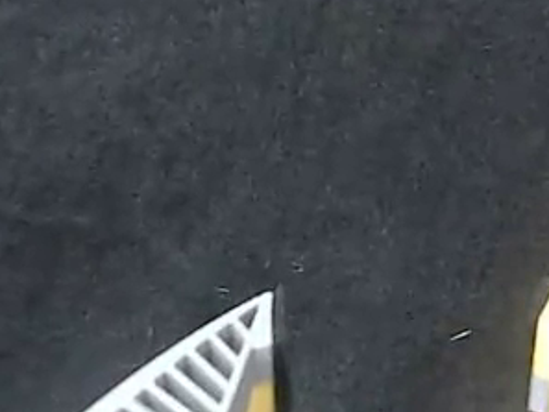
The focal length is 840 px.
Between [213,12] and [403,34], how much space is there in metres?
0.042

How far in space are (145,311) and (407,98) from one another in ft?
0.225

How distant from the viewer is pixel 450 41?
0.586 feet

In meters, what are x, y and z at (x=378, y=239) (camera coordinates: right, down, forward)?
(0.020, 0.007, 0.165)

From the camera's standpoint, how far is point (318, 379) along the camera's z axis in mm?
157

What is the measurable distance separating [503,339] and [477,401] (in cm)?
1.3

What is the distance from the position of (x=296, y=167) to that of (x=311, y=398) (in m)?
0.046

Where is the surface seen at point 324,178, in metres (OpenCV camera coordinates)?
(0.010, -0.006, 0.170)

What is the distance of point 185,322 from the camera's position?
6.34 inches

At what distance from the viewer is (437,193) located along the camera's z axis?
0.168 metres

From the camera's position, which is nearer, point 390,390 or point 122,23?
point 390,390

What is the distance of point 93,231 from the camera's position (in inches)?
6.60

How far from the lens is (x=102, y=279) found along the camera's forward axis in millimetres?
165

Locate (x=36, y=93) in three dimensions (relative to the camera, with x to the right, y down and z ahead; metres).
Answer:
(-0.049, -0.023, 0.178)

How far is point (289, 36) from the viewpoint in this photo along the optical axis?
0.592 ft

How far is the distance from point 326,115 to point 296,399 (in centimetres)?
5.8

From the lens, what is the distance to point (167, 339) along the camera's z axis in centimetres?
16.0

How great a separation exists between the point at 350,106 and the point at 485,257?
42 mm

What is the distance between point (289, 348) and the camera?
15.8 centimetres
